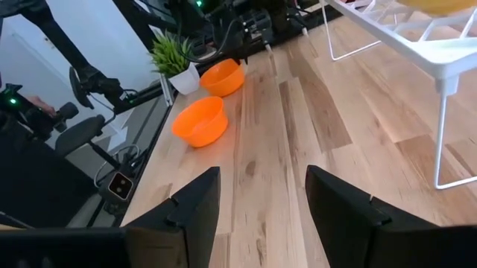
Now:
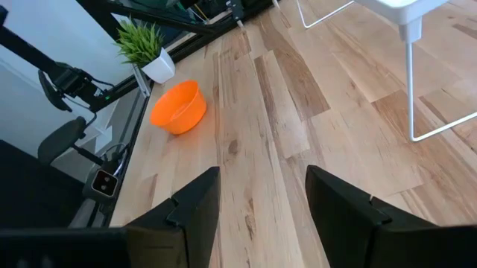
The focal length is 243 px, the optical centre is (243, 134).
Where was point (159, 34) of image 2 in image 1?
[189, 49]
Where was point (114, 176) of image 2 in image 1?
[130, 180]
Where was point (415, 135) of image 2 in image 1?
[439, 182]
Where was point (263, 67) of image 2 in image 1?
[287, 93]
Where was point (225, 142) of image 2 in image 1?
[243, 162]
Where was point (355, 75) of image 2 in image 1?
[379, 113]
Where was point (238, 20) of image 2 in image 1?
[267, 44]
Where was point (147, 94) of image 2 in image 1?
[170, 103]
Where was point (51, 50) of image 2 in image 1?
[84, 49]
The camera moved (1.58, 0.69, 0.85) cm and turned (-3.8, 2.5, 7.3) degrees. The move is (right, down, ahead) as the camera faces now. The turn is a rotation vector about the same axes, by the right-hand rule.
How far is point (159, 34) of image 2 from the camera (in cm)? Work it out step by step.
Match in image 1: (189, 49)
Lens distortion: small
With the camera's turn undone = (189, 49) rotated by (3.8, -2.5, -7.3) degrees = (164, 38)
Disparity in x = 164 − 159 = 5 px, too small to triangulate
Estimated depth ≈ 66.0 cm
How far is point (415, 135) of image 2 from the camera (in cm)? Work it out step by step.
Match in image 1: (439, 182)
Lens distortion: small
With the camera's turn undone = (439, 182) rotated by (3.8, -2.5, -7.3) degrees = (424, 141)
Disparity in x = 424 − 415 = 9 px, too small to triangulate
Estimated depth ≈ 24.9 cm
